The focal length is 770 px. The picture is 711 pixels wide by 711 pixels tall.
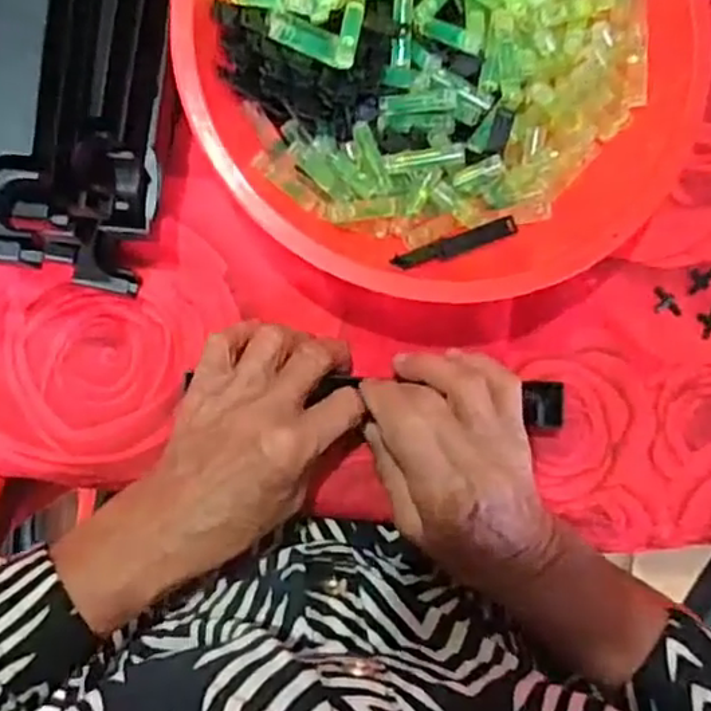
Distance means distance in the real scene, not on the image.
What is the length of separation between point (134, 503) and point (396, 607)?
0.13 meters

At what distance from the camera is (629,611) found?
15.33 inches

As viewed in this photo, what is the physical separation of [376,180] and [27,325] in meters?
0.20

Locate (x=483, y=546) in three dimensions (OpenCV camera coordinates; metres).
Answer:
(0.060, 0.090, 0.371)

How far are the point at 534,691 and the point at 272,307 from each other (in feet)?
0.74

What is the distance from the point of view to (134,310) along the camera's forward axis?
1.321ft

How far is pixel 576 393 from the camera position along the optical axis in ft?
1.44

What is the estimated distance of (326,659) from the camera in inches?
11.39

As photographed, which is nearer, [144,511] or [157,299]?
[144,511]

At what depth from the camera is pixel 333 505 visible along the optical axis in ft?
1.36

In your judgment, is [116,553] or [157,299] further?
[157,299]

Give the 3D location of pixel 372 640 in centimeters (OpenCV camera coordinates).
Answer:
(0.6, 12.1, 33.3)

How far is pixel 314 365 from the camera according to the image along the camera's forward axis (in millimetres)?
364

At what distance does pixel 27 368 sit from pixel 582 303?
0.30 metres

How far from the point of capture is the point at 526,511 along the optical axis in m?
0.38

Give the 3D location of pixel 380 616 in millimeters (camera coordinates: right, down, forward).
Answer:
(10, 118, 353)

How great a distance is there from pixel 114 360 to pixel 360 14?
0.720ft

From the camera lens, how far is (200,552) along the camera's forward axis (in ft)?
1.12

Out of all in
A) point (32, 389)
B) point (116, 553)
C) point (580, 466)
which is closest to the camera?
point (116, 553)

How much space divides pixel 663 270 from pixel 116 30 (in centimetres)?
31.6

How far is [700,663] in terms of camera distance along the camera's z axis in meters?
0.37

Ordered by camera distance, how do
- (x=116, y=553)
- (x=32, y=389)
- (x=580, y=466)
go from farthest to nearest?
1. (x=580, y=466)
2. (x=32, y=389)
3. (x=116, y=553)
